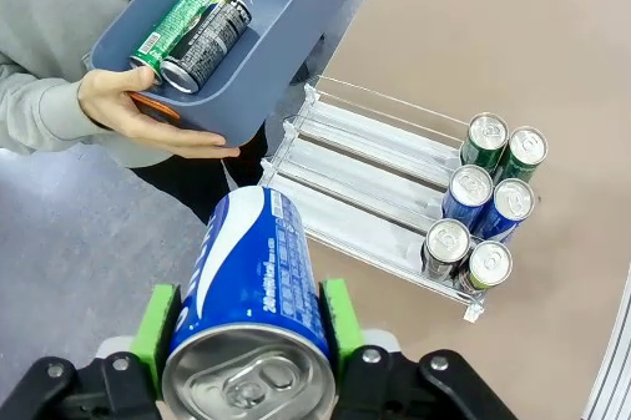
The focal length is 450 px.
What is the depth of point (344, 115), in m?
0.712
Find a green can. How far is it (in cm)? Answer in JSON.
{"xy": [486, 138], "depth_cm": 49.3}
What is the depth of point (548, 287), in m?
0.517
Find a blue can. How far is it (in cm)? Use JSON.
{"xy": [511, 205], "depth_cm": 45.1}
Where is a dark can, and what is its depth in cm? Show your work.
Pixel: (195, 57)
Edges: (173, 85), (240, 2)
Size in the image = sqrt((240 - 173)^2 + (85 - 2)^2) = 107 px
True size ≈ 12.4 cm
Distance = focal length * true size / size in the image = 450 * 12.4 / 107 = 52.1 cm
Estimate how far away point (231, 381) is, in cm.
11.2
